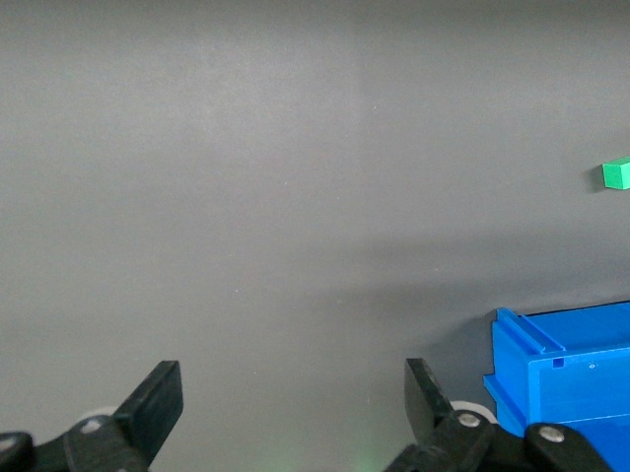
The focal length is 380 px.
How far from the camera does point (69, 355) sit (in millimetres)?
625

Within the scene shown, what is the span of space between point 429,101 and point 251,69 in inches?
9.84

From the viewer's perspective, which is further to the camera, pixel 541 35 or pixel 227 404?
pixel 227 404

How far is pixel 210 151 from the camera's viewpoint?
552 millimetres

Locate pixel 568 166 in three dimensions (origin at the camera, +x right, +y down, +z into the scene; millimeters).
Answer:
(367, -101, 546)

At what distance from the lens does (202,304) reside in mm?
603

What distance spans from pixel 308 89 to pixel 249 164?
0.13 metres

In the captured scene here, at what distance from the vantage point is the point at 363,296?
1.949ft

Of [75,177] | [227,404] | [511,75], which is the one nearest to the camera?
[511,75]

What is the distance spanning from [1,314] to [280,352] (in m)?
0.45

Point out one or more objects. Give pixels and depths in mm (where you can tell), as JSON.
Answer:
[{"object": "blue bin", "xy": [562, 380], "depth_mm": 613}, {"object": "green cube", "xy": [617, 173]}]

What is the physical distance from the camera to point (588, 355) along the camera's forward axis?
1.480 ft

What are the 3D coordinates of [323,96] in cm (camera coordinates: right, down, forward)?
(1.3, -19.5, 53.3)

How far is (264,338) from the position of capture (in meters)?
0.61

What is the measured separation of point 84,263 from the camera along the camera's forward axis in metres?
0.59

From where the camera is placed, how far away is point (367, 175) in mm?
555

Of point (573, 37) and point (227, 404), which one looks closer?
point (573, 37)

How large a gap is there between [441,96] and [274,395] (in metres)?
0.53
